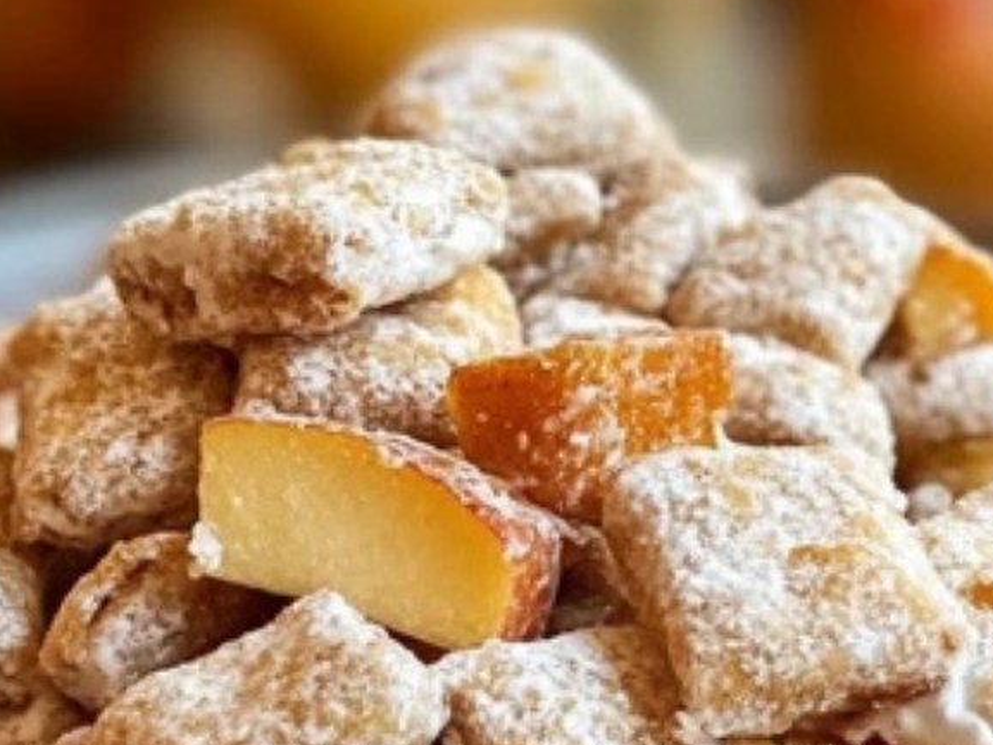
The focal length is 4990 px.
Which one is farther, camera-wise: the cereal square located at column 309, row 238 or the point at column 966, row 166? The point at column 966, row 166
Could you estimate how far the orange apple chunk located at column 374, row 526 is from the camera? Roughly 343 millimetres
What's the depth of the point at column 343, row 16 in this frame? Roughly 640 millimetres
